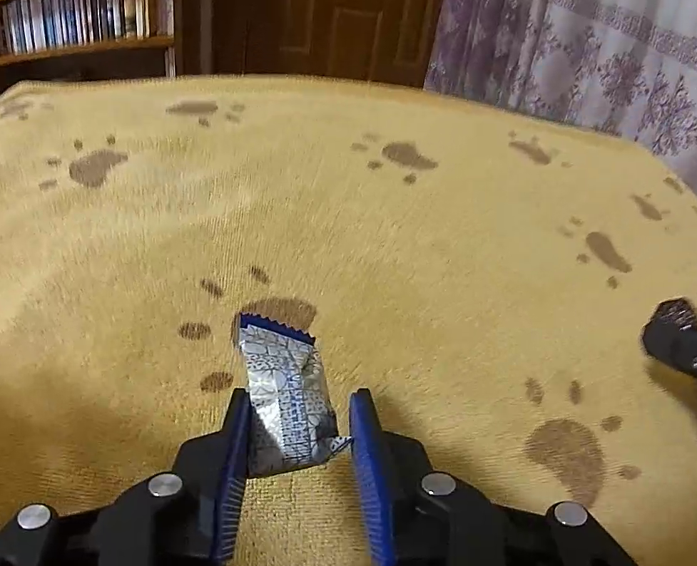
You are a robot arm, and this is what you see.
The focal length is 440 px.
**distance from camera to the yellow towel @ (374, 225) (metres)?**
0.252 m.

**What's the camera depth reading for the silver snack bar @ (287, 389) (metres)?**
0.119 m.

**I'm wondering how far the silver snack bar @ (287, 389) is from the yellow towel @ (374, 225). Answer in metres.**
0.150 m.

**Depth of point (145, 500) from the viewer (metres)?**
0.065 m.

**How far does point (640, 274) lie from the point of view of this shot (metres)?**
0.274 m.

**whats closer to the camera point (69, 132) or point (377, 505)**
Point (377, 505).

